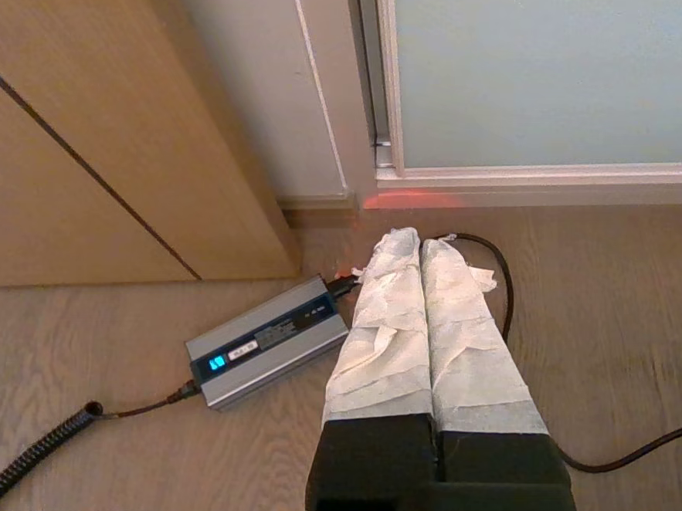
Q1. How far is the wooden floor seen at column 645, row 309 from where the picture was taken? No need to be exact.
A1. 72 cm

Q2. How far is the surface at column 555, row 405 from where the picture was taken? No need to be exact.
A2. 68 cm

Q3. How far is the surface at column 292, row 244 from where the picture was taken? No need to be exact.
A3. 76 cm

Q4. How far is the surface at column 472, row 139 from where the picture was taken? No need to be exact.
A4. 71 cm

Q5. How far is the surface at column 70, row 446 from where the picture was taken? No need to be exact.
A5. 76 cm

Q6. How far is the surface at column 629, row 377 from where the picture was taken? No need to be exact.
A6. 68 cm

